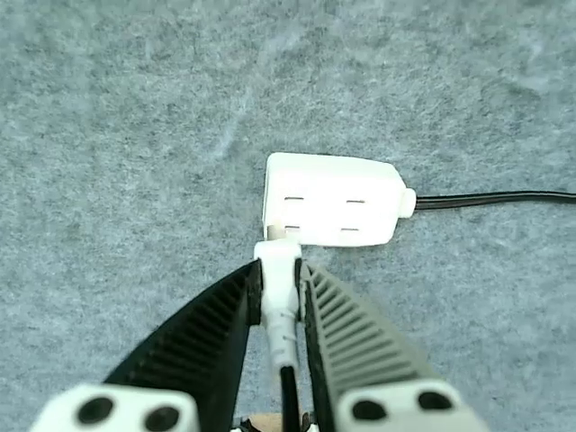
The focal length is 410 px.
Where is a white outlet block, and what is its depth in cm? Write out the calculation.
Position in the image: (330, 200)
Edges: (336, 246), (342, 157)
Size in pixels = √((342 - 336)² + (246 - 157)²) = 89 px
True size ≈ 3.3 cm
Distance = focal length · true size / size in pixels = 410 · 3.3 / 89 = 15.2 cm
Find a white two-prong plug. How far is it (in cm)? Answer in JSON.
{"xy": [278, 292], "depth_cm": 13.0}
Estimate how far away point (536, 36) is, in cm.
13.0
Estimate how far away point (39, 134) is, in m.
0.153
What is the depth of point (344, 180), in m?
0.142
